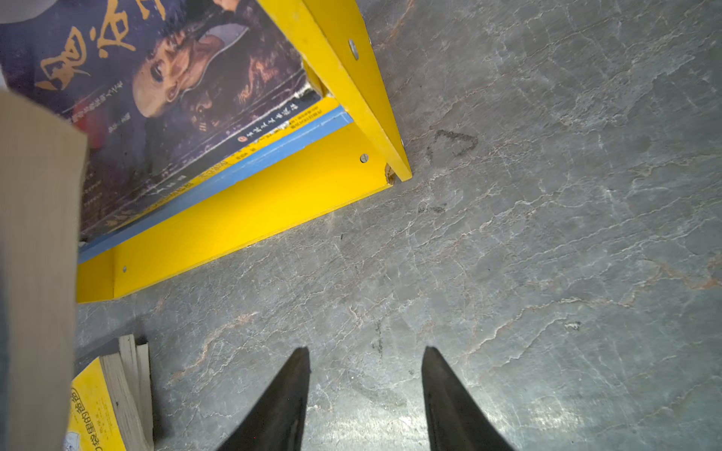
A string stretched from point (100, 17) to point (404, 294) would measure 12 inches.
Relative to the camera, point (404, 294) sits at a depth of 10 inches.
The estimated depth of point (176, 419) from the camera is 13 inches.
